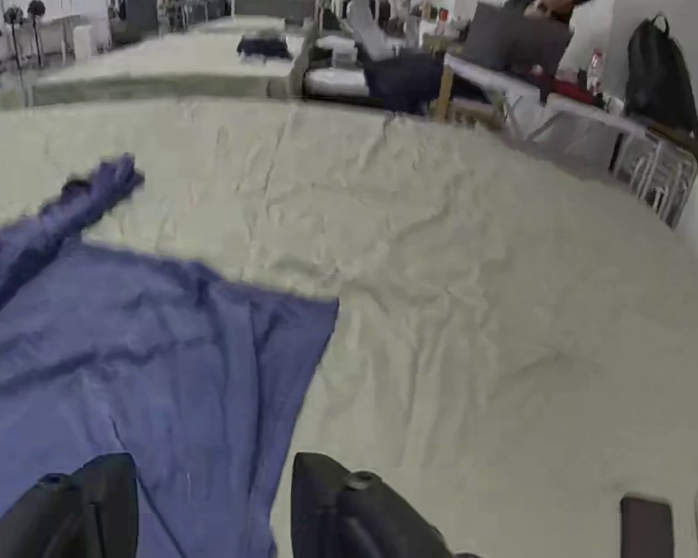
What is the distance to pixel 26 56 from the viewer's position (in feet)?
15.17

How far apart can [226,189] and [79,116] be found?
611 millimetres

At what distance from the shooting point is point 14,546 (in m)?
0.04

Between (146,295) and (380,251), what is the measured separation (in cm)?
29.2

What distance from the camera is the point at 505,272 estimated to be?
0.54 metres

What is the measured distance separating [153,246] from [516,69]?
3.667 feet

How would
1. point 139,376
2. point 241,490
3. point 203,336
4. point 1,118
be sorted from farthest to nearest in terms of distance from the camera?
point 1,118 > point 203,336 > point 139,376 > point 241,490

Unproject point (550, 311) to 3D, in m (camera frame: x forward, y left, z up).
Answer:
(0.495, -0.259, -0.039)

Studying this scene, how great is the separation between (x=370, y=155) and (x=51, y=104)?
4.704 feet

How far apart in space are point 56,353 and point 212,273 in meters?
0.19

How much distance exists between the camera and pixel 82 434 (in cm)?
25.5

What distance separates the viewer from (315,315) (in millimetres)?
417

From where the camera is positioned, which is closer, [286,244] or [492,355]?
[492,355]

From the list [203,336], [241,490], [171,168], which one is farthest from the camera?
[171,168]

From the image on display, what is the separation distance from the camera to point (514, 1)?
1449mm

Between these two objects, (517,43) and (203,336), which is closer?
(203,336)

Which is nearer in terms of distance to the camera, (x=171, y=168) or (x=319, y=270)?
(x=319, y=270)

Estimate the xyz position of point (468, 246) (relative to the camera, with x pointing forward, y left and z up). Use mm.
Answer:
(577, -171, 44)

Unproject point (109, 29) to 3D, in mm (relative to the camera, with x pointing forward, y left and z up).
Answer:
(5220, 3691, 4310)

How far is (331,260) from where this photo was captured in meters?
0.50

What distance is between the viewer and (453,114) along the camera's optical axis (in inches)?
60.99

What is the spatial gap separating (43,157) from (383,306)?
28.13 inches

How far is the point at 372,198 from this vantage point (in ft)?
2.11
